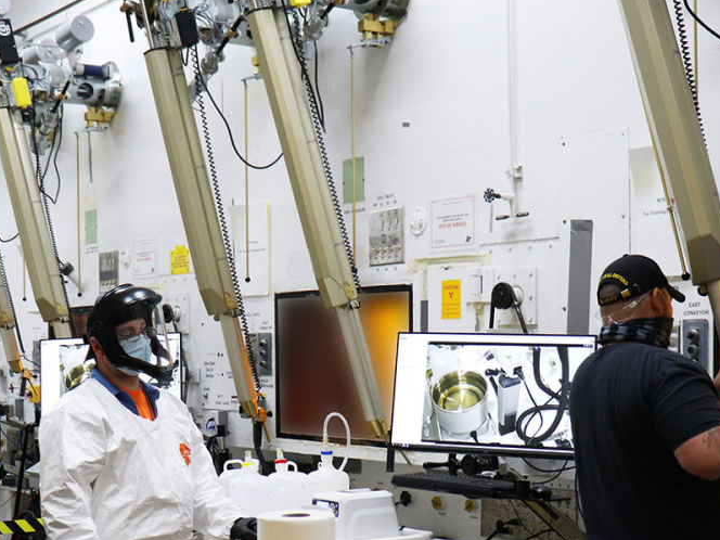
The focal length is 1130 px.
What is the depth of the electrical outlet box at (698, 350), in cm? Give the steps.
Opposite edges: (705, 318), (707, 374)
Actual size ≈ 17.9 cm
Apparent size = √((707 - 705)² + (374 - 318)²) = 56 px
Depth = focal length × actual size / apparent size = 1130 × 17.9 / 56 = 361.2 cm
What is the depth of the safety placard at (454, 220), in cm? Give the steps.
Opposite edges: (452, 197), (452, 248)
Actual size ≈ 20.1 cm
Apparent size = 248 - 197 = 51 px
Depth = focal length × actual size / apparent size = 1130 × 20.1 / 51 = 445.4 cm
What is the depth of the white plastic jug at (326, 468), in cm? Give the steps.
Opposite edges: (331, 413), (327, 492)
Actual size ≈ 27.1 cm
Apparent size = √((331 - 327)² + (492 - 413)²) = 79 px
Depth = focal length × actual size / apparent size = 1130 × 27.1 / 79 = 387.6 cm
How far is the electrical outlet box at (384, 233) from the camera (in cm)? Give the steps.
Opposite edges: (386, 208), (386, 265)
Actual size ≈ 23.4 cm
Apparent size = 265 - 208 = 57 px
Depth = focal length × actual size / apparent size = 1130 × 23.4 / 57 = 463.9 cm
